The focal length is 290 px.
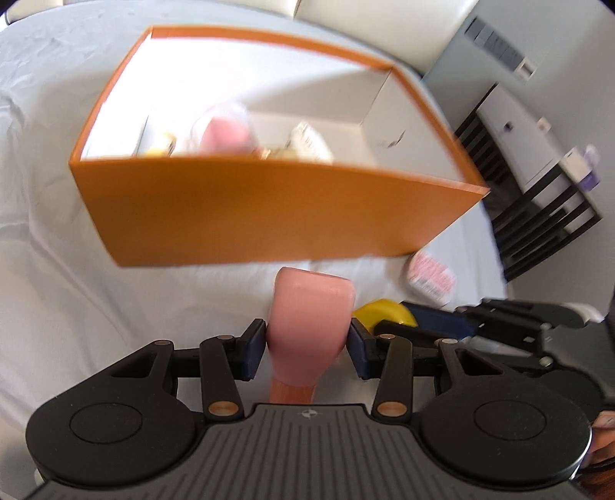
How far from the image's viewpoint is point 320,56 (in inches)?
11.01

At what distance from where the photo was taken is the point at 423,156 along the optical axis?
0.291 metres

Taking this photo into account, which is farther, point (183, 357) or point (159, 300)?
point (159, 300)

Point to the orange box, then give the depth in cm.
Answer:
[268,207], 17.8 cm

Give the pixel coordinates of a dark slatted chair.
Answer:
(538, 230)

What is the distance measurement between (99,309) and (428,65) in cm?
104.3

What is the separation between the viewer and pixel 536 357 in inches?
4.89

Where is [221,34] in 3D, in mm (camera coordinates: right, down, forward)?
(-92, -236, 227)

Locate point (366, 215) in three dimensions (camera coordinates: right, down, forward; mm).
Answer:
(44, -31, 212)

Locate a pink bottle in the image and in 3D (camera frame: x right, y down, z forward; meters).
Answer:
(309, 315), at (0.000, 0.027, 0.131)

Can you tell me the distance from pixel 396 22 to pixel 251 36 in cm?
69.6

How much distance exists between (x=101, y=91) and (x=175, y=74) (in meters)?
0.155

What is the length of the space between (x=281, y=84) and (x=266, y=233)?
0.723 ft

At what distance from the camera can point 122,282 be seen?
0.638 ft

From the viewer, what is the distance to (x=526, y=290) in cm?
95.7

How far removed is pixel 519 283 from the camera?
1000mm

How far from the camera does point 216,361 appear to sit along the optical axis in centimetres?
8.3

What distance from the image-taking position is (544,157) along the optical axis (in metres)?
0.570

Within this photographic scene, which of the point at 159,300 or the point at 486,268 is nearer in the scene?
the point at 159,300

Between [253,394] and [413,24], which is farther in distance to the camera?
[413,24]
